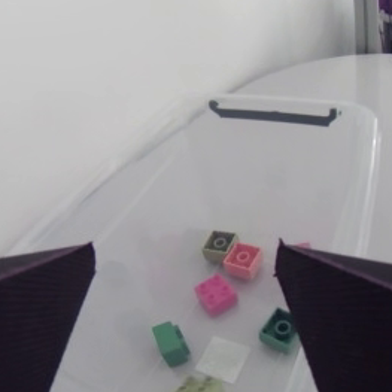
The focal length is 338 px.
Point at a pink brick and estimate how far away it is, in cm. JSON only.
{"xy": [216, 292], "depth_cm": 31.4}
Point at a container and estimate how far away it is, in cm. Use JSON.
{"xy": [273, 110], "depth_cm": 29.4}
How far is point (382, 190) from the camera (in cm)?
39.9
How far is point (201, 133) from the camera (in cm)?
33.2
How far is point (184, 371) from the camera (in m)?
0.268
